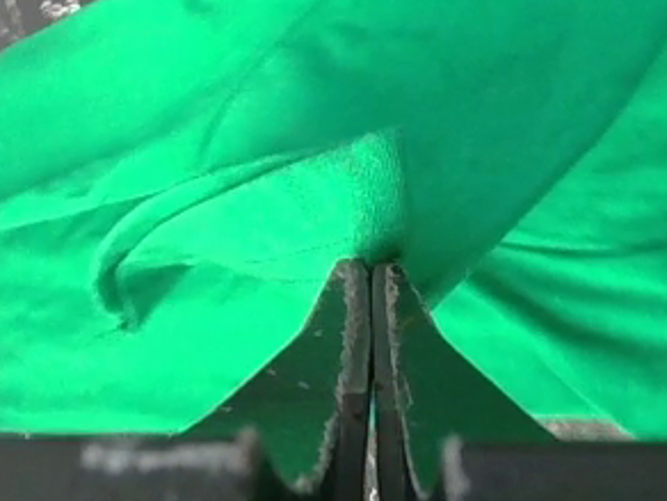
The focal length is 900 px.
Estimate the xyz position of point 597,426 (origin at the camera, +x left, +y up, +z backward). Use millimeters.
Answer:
(-84, -55, -285)

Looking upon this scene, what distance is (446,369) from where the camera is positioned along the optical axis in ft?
0.325

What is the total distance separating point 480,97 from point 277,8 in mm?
95

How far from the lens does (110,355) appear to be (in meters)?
0.462

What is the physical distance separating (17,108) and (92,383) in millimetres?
148

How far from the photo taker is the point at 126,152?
0.382 m

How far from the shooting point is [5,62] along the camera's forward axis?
427 mm

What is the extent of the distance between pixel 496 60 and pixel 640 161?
0.168 ft

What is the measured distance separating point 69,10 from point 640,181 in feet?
0.913

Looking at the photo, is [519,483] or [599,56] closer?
[519,483]

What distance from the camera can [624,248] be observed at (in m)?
0.262

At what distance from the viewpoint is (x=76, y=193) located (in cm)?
39.5

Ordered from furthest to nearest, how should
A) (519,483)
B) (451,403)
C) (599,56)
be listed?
(599,56), (451,403), (519,483)

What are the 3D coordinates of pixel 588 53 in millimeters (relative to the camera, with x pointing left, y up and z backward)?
(-72, 55, -245)

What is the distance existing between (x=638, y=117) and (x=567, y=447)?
230 mm

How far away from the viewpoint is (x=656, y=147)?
246mm

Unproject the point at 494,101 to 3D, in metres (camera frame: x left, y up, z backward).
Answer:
(-0.048, 0.044, -0.261)

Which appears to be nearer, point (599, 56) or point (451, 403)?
point (451, 403)

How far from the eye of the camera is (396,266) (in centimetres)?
14.4

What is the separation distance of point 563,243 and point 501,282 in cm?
2.5

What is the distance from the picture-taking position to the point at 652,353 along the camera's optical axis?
264mm

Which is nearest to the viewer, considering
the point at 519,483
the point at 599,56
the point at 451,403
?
the point at 519,483
